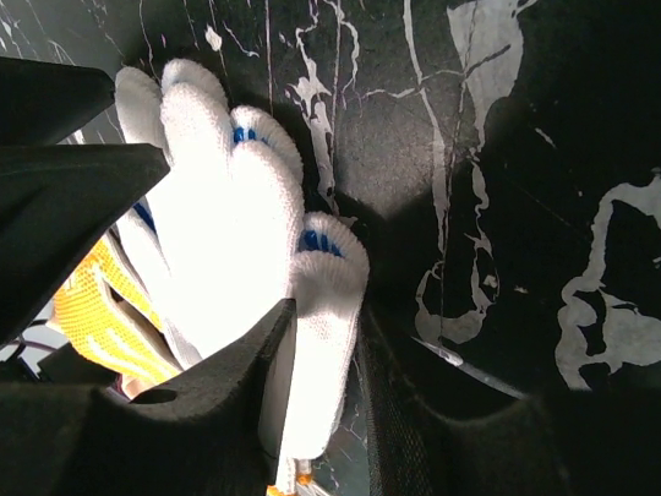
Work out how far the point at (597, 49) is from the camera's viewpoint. It's 0.071 m away.
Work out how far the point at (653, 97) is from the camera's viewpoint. It's 0.069 m away.
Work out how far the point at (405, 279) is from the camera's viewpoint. It's 0.131 m away.
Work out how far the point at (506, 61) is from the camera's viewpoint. It's 0.081 m away.
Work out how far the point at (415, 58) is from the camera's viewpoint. It's 0.093 m away.
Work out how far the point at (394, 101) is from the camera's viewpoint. It's 0.102 m away.
